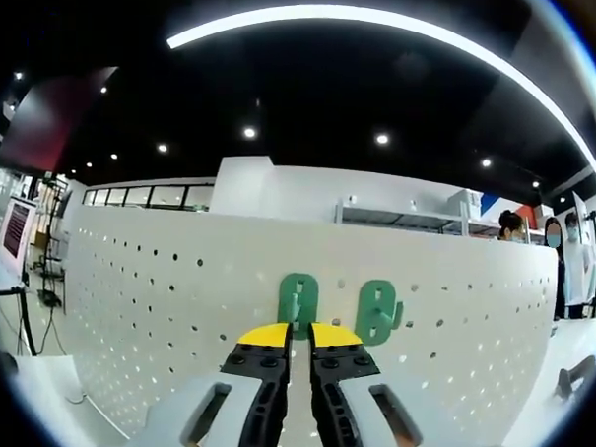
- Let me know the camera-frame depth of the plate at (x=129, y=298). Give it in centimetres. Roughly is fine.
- 14 centimetres
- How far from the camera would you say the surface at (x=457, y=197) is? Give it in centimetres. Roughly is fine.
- 213 centimetres
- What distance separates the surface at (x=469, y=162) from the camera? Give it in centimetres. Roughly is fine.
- 223 centimetres
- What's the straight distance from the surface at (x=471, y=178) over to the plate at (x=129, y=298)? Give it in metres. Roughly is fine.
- 3.82 metres
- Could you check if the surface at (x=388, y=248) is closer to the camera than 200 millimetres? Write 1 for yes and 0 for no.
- 1
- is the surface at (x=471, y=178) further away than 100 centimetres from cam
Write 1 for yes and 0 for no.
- 1
